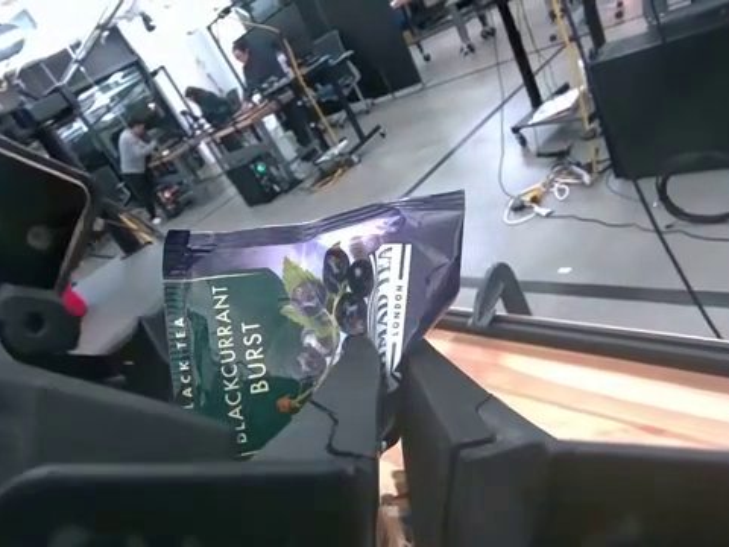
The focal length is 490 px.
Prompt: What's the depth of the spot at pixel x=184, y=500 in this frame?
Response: About 3.4 centimeters

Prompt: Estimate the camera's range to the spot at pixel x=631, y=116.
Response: About 209.5 centimeters

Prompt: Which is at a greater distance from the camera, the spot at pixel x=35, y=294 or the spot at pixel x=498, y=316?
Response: The spot at pixel x=498, y=316

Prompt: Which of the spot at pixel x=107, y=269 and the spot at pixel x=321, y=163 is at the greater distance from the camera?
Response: The spot at pixel x=321, y=163

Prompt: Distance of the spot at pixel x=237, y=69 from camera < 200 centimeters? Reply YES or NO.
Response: NO

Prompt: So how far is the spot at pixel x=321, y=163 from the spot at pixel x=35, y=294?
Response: About 496.4 centimeters

